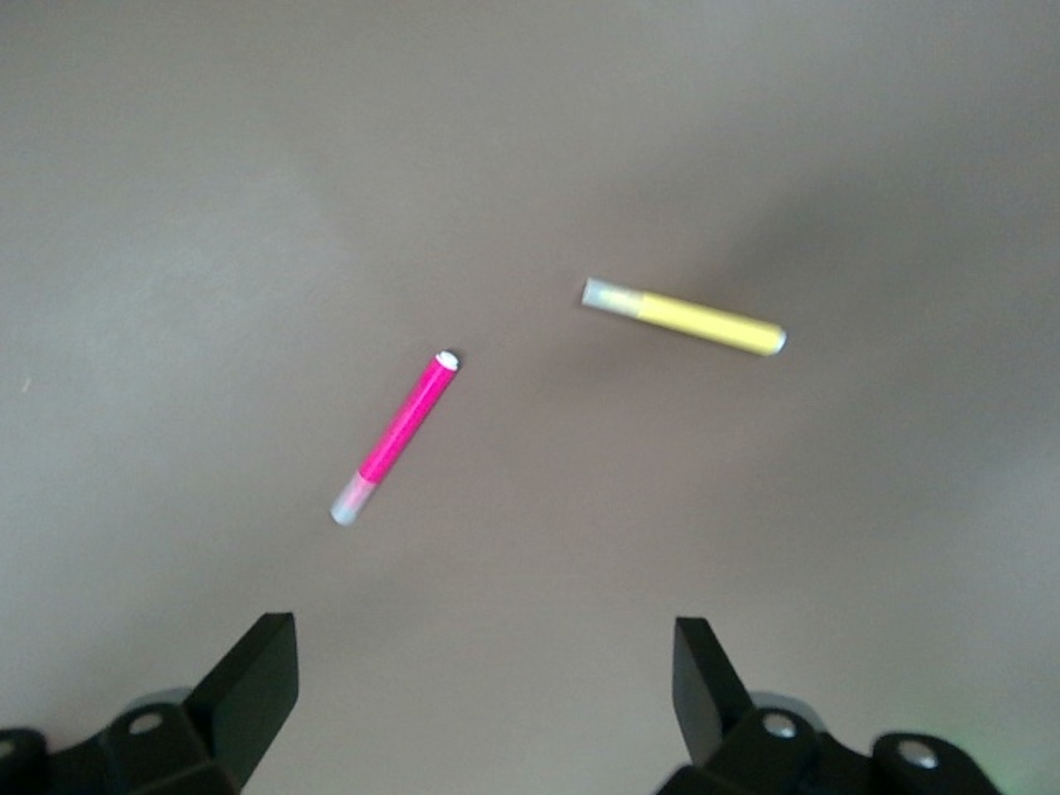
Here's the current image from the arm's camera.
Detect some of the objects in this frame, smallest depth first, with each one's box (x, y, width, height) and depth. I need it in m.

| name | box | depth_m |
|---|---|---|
| pink marker | [331, 351, 129, 174] | 0.398 |
| yellow marker | [581, 278, 206, 78] | 0.410 |

